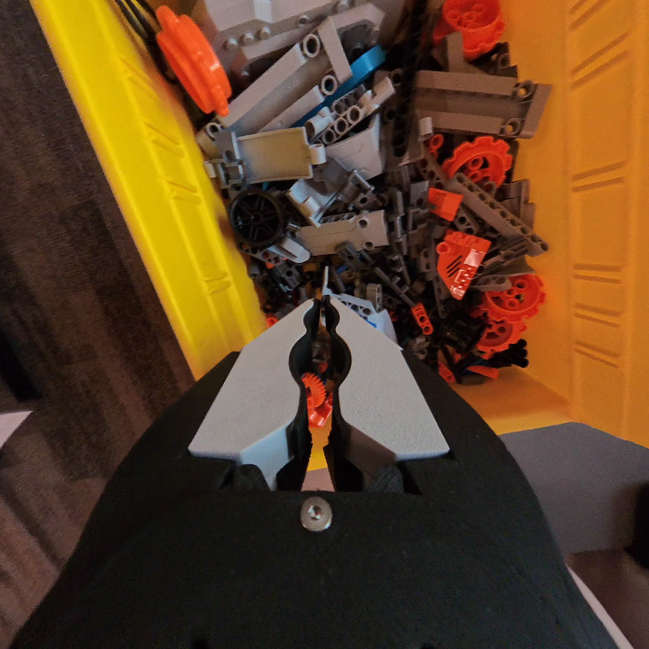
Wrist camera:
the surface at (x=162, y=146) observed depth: 13 cm
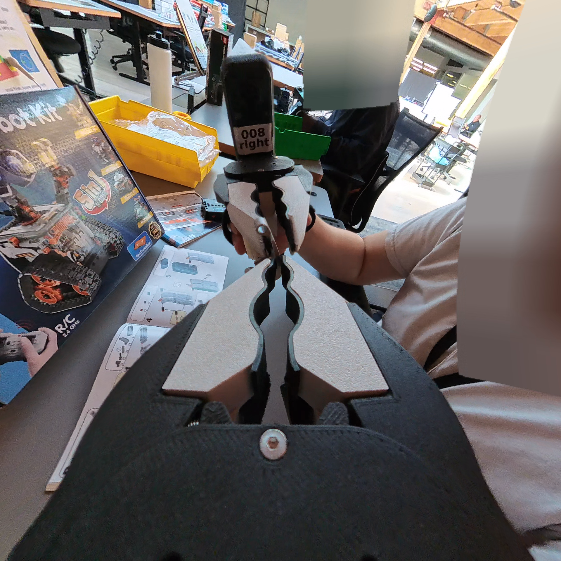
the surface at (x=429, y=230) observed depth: 38 cm
